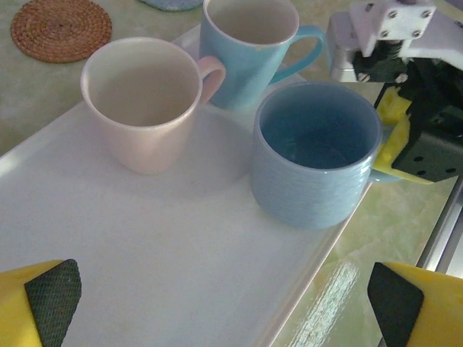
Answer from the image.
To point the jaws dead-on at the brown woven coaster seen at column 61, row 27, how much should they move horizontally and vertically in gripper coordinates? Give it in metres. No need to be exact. left 0.19 metres / up 0.04 metres
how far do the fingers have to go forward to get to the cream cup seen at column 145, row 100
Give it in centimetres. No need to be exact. 19 centimetres
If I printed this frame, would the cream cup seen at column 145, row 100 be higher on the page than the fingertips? yes
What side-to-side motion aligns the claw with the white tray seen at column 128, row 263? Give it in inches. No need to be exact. left 3 inches
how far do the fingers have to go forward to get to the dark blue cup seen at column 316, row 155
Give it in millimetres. 200 millimetres
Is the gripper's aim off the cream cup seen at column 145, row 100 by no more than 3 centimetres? no
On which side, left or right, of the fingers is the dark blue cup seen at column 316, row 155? right
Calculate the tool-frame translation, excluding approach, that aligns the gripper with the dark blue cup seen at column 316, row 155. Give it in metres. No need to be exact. right 0.09 metres / down 0.07 metres
